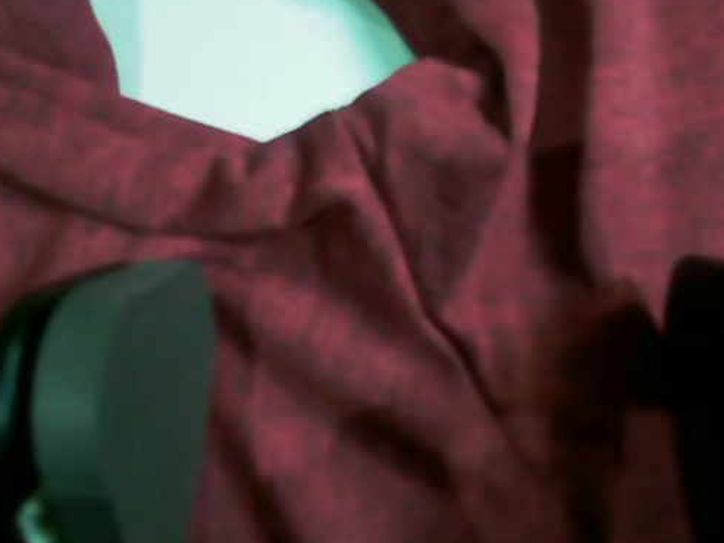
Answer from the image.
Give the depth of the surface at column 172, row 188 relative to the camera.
Approximately 4.4 in.
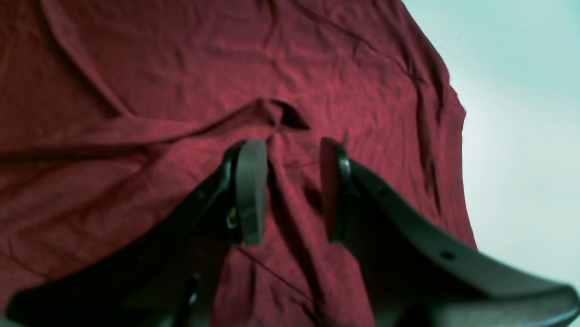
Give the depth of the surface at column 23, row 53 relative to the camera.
Approximately 7.3 in.
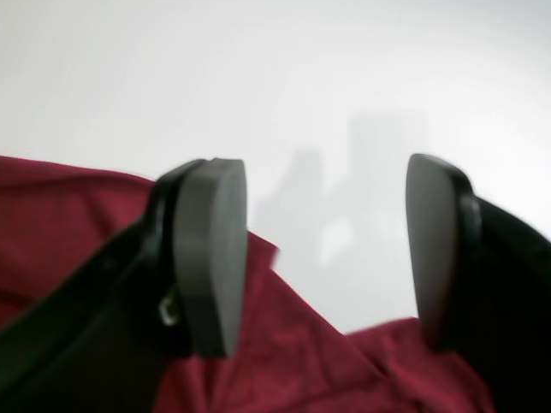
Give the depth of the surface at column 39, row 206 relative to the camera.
Approximately 9.4 in.
